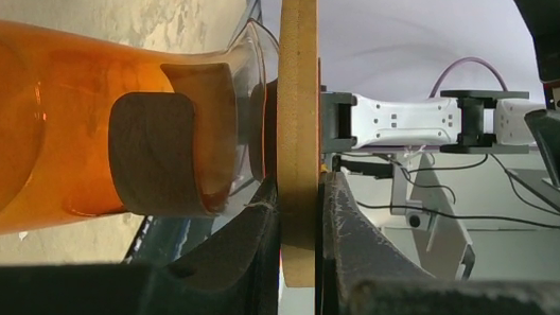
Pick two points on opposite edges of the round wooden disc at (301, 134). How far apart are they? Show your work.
Physical size: about 1.2 cm
Endpoints: (277, 134), (319, 134)
Apparent size = 319 - 277 = 42 px
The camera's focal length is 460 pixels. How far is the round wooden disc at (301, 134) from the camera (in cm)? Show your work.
Distance from the camera = focal length * physical size / apparent size = 460 * 1.2 / 42 = 13.1 cm
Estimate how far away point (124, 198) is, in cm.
16.4
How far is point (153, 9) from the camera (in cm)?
36.8
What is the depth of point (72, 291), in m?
0.032
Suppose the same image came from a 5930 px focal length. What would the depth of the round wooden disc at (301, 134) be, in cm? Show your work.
Distance from the camera = focal length * physical size / apparent size = 5930 * 1.2 / 42 = 169.4 cm
